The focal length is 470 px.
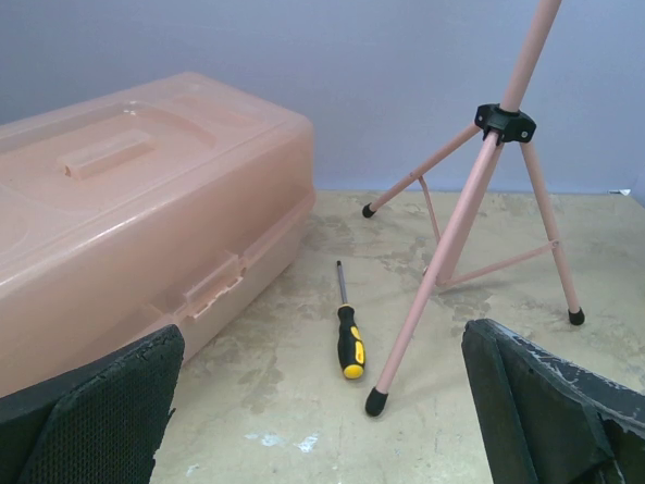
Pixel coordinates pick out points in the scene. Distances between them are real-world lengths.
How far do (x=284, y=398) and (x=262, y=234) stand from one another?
0.17 meters

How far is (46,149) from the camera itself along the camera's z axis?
40.7 cm

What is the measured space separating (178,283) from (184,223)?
0.185 feet

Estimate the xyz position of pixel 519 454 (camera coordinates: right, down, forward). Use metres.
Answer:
(0.045, 0.048, 0.101)

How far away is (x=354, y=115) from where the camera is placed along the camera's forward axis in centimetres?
78.1

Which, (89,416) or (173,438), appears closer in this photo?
(89,416)

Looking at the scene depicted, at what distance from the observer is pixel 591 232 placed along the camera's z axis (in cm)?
82.0

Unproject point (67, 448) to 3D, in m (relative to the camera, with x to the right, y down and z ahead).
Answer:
(-0.046, 0.037, 0.087)

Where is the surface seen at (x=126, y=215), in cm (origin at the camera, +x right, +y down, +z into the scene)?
(-14.5, -1.9, 35.7)

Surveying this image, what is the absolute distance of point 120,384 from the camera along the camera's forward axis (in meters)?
0.11

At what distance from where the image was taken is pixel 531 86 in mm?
810

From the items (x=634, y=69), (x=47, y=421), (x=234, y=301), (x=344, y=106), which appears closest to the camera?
(x=47, y=421)

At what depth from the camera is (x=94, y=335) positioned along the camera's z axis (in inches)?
14.28

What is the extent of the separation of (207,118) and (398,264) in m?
0.34

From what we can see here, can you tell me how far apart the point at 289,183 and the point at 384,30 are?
338 millimetres

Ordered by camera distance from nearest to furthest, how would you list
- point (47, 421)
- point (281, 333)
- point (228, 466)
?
1. point (47, 421)
2. point (228, 466)
3. point (281, 333)

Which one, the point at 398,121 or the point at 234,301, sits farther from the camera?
the point at 398,121

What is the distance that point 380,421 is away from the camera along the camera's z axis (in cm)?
47.4

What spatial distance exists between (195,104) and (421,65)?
0.41 metres

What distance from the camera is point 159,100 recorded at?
0.50 m

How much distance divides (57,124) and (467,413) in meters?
0.49

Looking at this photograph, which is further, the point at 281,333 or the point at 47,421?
the point at 281,333

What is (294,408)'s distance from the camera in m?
0.48
